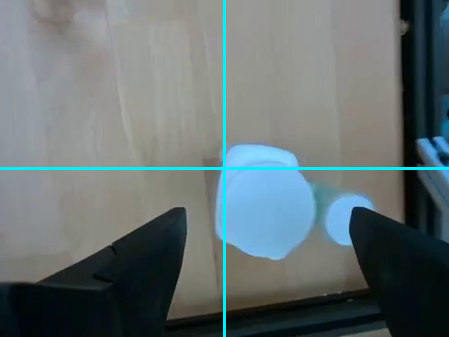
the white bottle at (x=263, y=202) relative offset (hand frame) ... left 0.1 centimetres, up 0.3 centimetres, forward 1.2 centimetres
